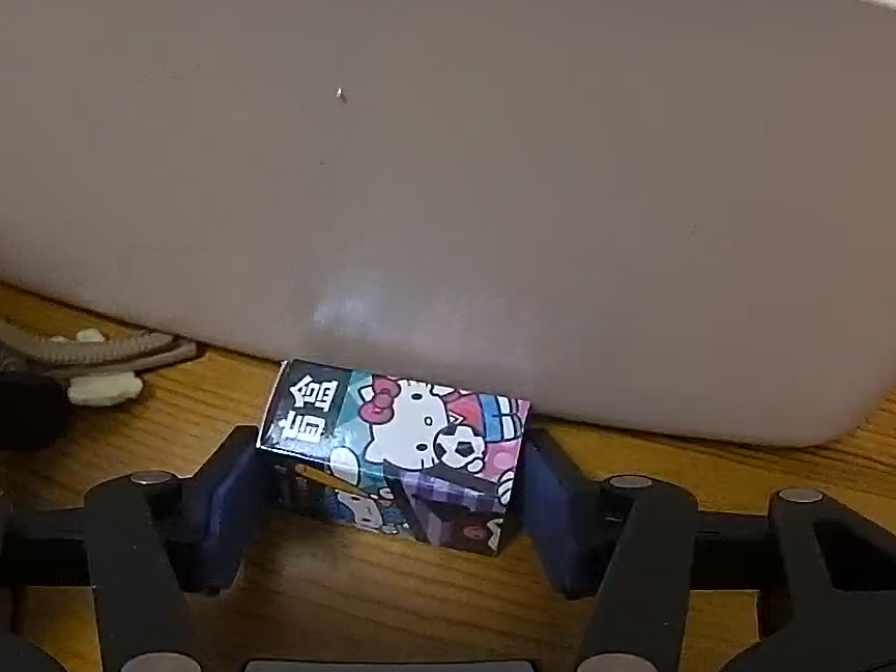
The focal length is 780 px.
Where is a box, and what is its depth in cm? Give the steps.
Position in the image: (367, 450)
Edges: (260, 430), (514, 479)
Apparent size = sqrt((514 - 260)^2 + (479 - 430)^2) = 259 px
Actual size: about 4.5 cm
Depth = focal length * actual size / apparent size = 780 * 4.5 / 259 = 13.6 cm
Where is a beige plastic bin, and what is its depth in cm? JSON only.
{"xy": [528, 76], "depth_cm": 10.4}
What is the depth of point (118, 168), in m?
0.142
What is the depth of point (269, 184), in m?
0.133
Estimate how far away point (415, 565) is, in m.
0.154
